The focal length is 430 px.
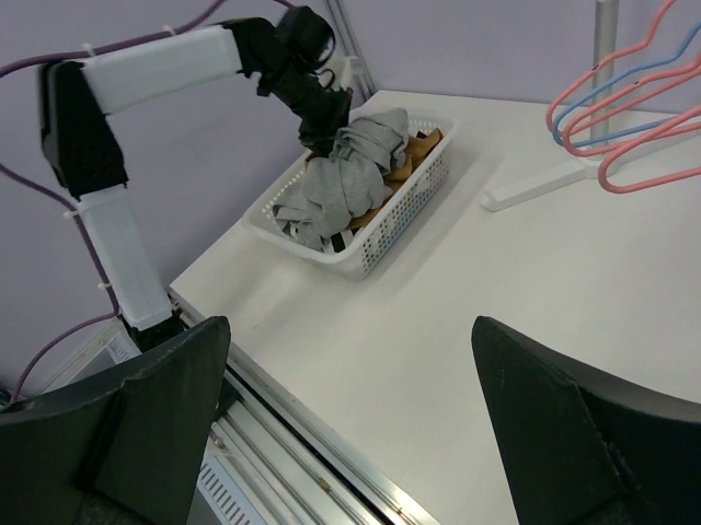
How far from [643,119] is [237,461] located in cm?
81.4

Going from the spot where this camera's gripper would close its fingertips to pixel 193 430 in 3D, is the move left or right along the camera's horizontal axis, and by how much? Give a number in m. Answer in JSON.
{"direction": "left", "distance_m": 0.042}

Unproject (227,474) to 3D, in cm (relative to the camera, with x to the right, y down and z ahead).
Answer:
(-16.8, 27.3, 56.0)

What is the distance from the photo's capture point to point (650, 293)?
1.669 feet

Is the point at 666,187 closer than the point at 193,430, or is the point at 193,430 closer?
the point at 193,430

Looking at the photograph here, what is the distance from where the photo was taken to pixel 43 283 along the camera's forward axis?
2.508 feet

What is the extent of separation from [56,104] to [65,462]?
49.2 centimetres

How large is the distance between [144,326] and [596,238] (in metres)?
0.62

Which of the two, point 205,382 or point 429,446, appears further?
point 429,446

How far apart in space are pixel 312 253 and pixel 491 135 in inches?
17.35

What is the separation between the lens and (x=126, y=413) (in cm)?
8.2

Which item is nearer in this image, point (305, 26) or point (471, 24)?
point (305, 26)

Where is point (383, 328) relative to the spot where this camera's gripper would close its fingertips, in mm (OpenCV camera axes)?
(44, 69, 470)

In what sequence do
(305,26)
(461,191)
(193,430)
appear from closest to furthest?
(193,430) → (305,26) → (461,191)

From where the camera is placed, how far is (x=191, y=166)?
881 millimetres

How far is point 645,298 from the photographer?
0.51m

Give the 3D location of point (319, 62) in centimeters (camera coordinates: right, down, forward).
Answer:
(-5.2, -30.2, 62.9)

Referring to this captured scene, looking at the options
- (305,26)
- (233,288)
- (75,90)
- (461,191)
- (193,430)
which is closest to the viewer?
(193,430)

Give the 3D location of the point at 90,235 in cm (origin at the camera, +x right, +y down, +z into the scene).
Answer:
(-31.3, -3.7, 50.2)

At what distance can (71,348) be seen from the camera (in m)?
0.83

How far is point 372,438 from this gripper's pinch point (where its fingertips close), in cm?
41.9

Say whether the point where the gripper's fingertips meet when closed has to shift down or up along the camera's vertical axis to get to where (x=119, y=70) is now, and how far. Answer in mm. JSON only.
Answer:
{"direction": "up", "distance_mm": 232}

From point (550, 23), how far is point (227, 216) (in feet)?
2.40

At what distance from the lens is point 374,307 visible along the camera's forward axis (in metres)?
0.65

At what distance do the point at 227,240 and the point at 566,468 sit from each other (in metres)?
0.89

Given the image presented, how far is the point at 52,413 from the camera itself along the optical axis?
66 mm

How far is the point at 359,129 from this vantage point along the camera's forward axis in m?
0.66
